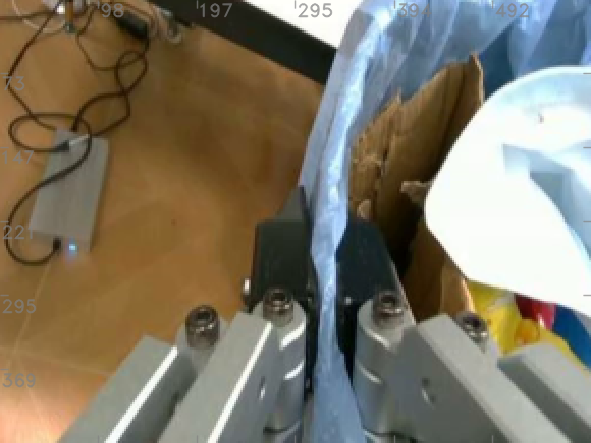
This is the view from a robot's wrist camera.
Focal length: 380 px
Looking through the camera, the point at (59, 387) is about 80 centimeters away.
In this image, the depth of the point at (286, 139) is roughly 139 centimeters.
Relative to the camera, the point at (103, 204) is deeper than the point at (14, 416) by 26 centimeters.
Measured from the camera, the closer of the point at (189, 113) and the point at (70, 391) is the point at (70, 391).
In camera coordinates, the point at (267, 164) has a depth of 131 centimeters.
